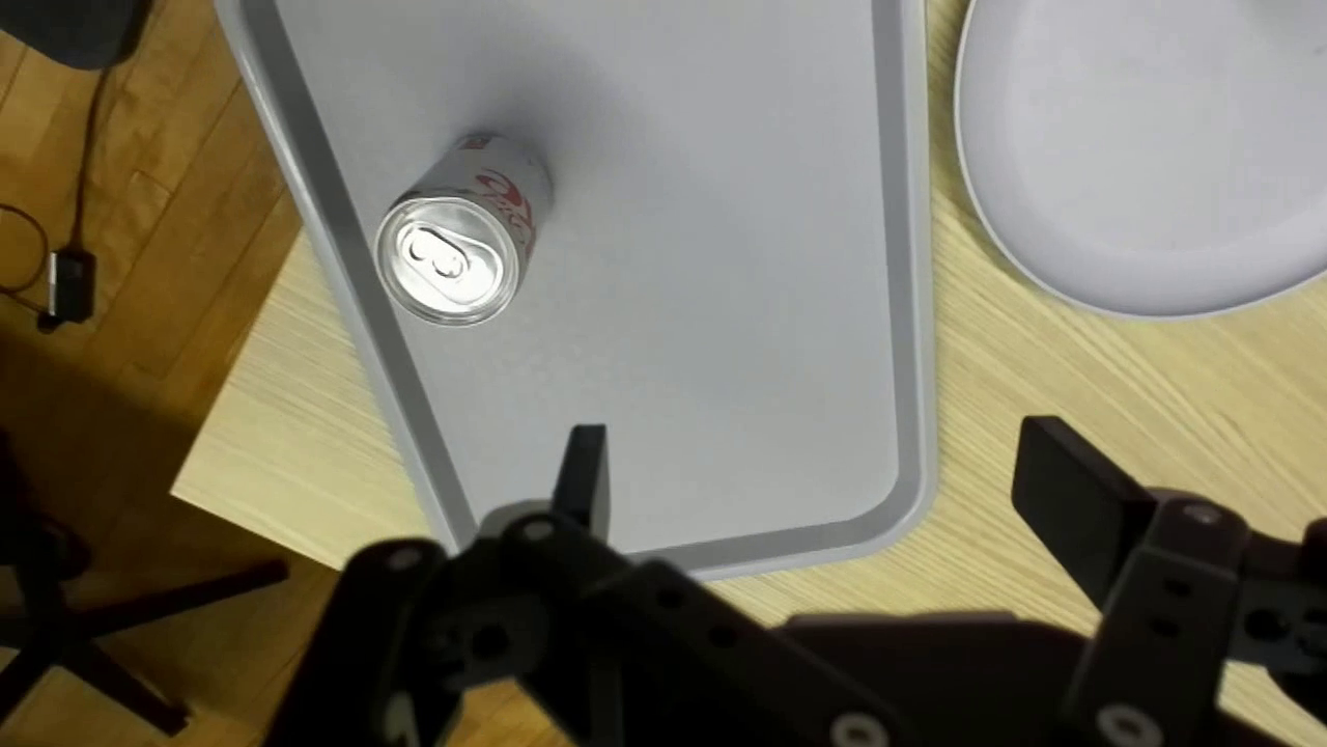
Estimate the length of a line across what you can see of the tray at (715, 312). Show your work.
True size ≈ 30.9 cm
Opposite edges: (332, 289), (931, 289)
Apparent size = 931 - 332 = 599 px
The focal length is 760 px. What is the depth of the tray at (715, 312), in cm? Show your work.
Distance = focal length × true size / apparent size = 760 × 30.9 / 599 = 39.2 cm
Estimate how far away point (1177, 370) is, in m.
0.44
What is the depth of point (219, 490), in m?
0.47
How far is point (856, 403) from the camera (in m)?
0.44
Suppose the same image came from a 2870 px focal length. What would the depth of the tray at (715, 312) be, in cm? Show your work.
Distance = focal length × true size / apparent size = 2870 × 30.9 / 599 = 148.1 cm
